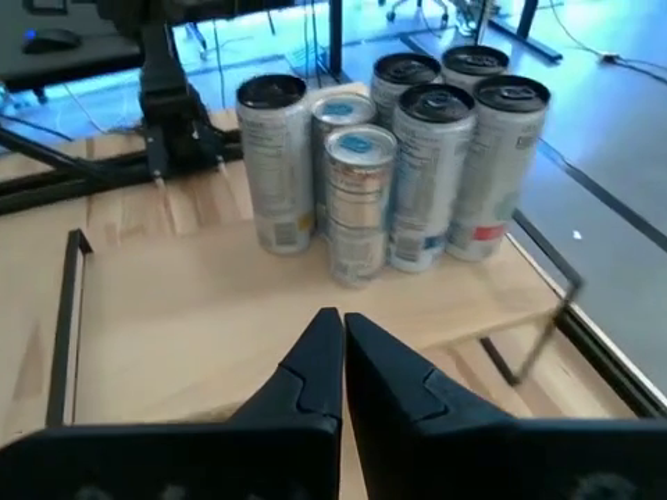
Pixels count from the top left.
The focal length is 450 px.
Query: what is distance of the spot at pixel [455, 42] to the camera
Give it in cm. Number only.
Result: 305
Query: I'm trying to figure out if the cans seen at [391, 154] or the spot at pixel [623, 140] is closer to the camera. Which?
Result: cans seen at [391, 154]
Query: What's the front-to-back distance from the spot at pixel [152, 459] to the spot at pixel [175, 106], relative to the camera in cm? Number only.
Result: 64
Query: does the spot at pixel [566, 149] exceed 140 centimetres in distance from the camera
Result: yes
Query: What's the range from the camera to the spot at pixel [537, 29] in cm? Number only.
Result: 328
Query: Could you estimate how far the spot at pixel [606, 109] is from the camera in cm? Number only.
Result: 257
